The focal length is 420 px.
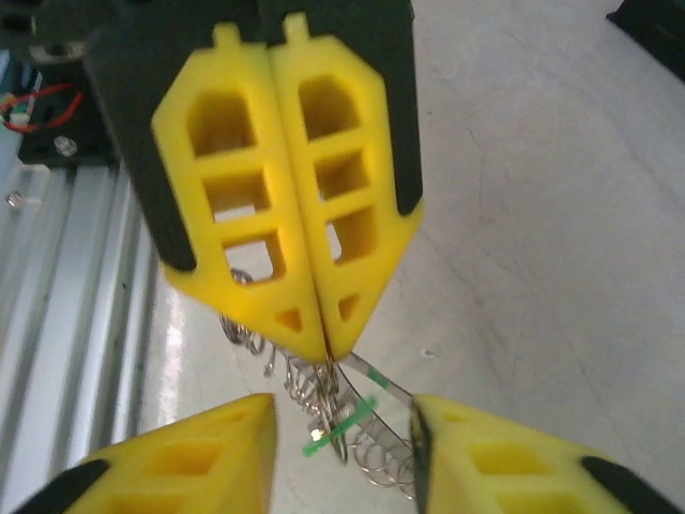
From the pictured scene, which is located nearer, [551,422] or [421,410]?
[421,410]

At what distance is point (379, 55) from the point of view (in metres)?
0.071

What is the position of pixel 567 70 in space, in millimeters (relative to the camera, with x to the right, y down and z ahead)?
(201, -164, 364)

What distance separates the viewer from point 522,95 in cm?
34.8

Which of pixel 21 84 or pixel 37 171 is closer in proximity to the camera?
pixel 37 171

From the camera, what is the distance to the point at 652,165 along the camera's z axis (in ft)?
1.044

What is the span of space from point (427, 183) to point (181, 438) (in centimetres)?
26.5

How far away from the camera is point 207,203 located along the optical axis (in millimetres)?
69

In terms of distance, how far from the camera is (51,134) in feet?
0.996

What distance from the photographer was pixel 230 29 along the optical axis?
0.209 ft

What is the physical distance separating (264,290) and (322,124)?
0.114 feet

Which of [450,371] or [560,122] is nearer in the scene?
[450,371]

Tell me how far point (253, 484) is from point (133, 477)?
0.069 ft

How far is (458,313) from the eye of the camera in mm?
261

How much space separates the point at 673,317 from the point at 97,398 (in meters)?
0.350

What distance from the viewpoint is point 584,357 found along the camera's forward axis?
0.250 metres

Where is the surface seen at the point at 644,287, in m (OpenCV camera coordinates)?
(0.200, 0.019, 0.272)
